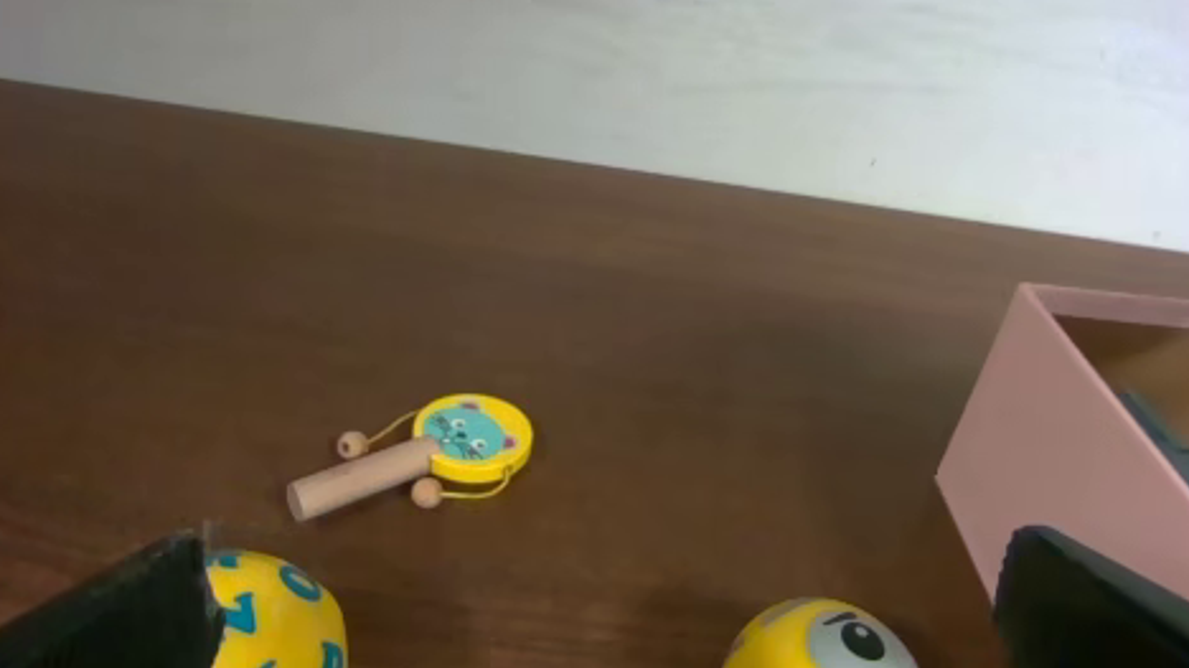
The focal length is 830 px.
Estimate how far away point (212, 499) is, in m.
0.310
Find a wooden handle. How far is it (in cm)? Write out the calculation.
Pixel: (354, 481)
Endpoints: (291, 504), (439, 449)
Size in the image = sqrt((439 - 291)^2 + (504 - 449)^2) = 158 px
True size: about 5.8 cm
Distance = focal length * true size / size in the image = 830 * 5.8 / 158 = 30.5 cm
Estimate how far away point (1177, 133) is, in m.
0.576
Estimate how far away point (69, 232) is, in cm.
45.7
